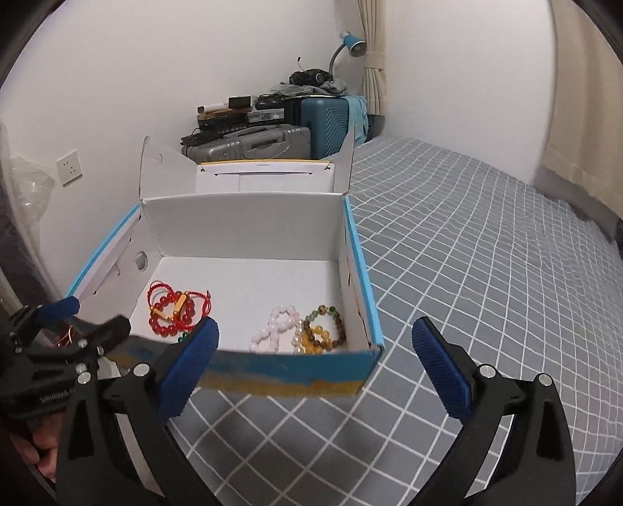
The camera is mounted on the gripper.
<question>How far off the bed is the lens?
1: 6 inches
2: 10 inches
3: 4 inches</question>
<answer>2</answer>
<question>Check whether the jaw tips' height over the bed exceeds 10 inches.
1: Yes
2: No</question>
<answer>2</answer>
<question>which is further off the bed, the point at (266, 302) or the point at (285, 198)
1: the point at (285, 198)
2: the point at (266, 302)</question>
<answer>1</answer>
